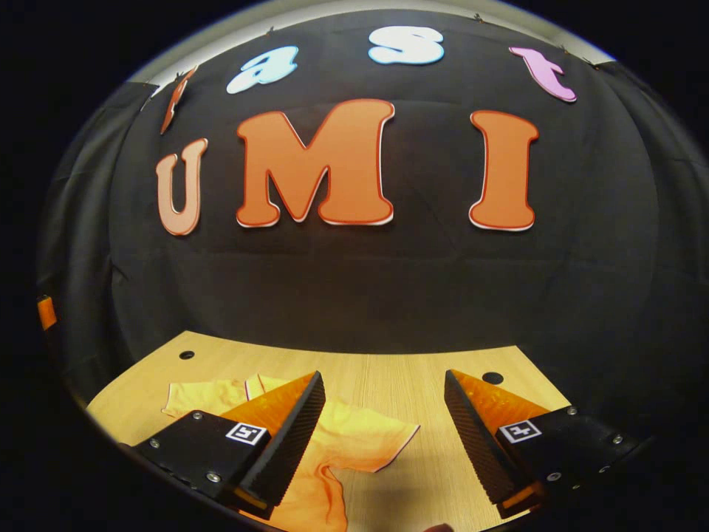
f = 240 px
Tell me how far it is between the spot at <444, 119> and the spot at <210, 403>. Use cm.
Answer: 81.6
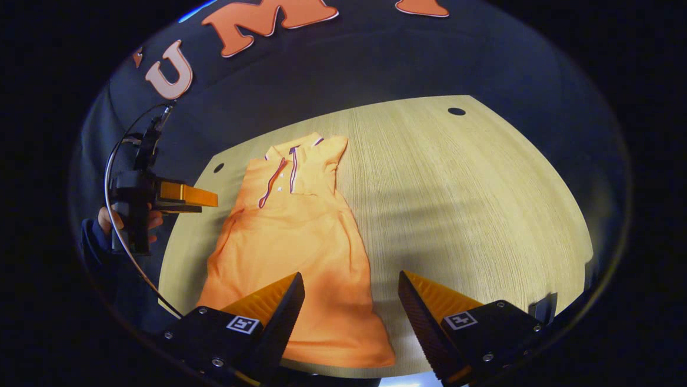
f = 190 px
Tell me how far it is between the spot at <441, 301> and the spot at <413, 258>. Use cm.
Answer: 14.3
